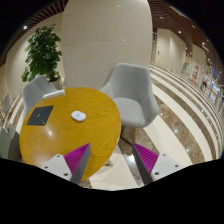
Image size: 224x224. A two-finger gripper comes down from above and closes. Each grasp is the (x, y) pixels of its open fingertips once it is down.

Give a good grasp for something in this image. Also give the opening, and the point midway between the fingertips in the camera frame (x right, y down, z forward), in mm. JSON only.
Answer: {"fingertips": [[76, 123], [85, 113]], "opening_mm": 88, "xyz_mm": [-181, 38, 483]}

